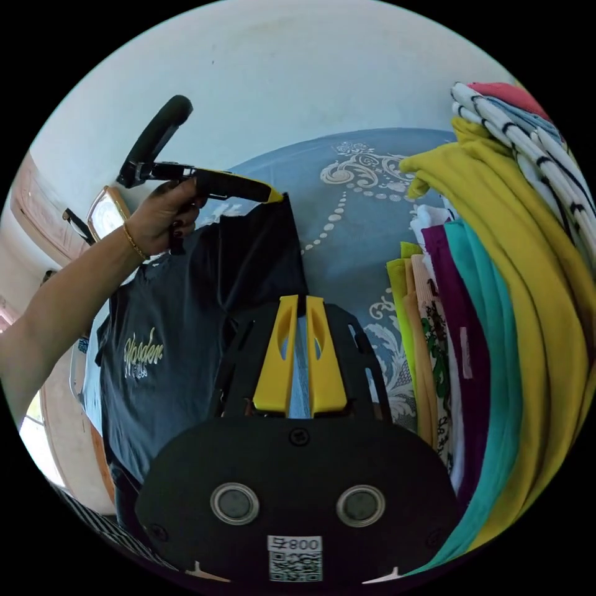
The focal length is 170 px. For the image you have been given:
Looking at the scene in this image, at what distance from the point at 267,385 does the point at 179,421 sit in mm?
287

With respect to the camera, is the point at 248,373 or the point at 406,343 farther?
the point at 406,343

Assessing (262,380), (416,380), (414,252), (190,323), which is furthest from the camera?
(190,323)

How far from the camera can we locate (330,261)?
9.47 inches

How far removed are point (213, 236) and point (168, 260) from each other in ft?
0.635

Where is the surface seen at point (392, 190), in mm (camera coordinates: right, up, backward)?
(174, 214, -265)

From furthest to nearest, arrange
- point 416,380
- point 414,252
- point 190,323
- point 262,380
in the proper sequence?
1. point 190,323
2. point 414,252
3. point 416,380
4. point 262,380

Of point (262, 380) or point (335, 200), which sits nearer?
point (262, 380)

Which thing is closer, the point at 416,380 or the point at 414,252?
the point at 416,380

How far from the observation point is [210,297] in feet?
0.886

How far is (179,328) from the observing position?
27.8 cm

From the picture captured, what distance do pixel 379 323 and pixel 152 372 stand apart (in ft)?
1.379

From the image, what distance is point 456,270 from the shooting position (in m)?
0.110

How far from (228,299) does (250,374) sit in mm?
205

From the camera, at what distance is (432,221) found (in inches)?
5.76

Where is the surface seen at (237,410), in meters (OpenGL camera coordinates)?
(-0.024, -0.040, -0.055)

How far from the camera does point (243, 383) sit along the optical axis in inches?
2.53

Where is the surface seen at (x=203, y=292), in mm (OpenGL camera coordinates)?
(-172, 18, -280)

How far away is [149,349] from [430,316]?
0.491m

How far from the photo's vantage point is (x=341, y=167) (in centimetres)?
34.3

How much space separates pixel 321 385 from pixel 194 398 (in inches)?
10.11

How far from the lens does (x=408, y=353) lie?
15.8 centimetres

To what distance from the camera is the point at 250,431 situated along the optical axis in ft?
0.147
